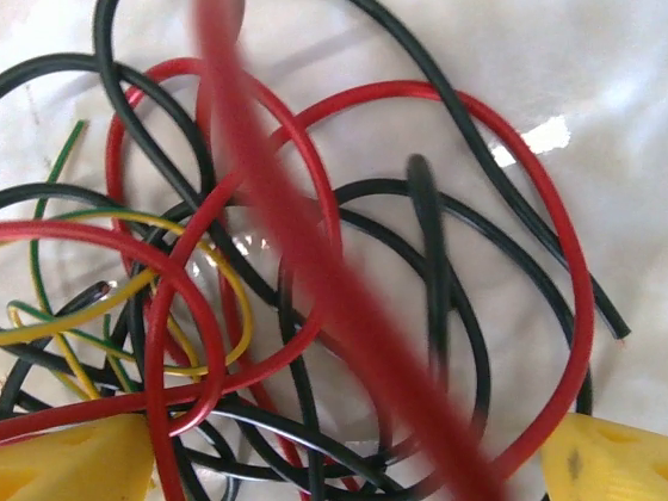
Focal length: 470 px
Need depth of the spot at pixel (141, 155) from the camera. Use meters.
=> Roughly 0.108 meters from the viewpoint.
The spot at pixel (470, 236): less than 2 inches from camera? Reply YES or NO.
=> NO
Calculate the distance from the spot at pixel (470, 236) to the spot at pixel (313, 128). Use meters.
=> Roughly 0.041 meters in a straight line.
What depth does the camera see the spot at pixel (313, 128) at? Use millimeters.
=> About 101 millimeters.
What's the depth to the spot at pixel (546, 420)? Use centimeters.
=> The spot at pixel (546, 420) sits about 8.5 centimeters away.
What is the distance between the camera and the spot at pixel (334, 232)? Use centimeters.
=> About 9.5 centimeters.
